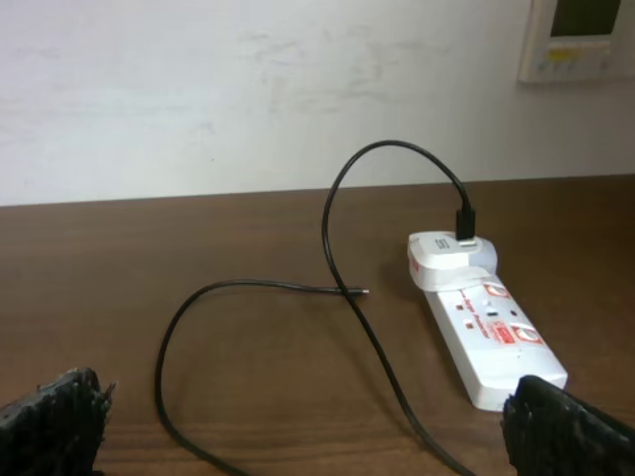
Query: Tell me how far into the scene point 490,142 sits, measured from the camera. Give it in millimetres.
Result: Roughly 607 millimetres.
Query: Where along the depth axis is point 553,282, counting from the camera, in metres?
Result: Roughly 0.419 metres from the viewpoint.
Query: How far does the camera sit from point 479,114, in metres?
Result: 0.587 metres, roughly.
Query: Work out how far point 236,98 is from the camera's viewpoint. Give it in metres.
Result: Maybe 0.557 metres.
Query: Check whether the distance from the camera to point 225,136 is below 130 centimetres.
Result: Yes.
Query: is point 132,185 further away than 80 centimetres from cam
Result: No.
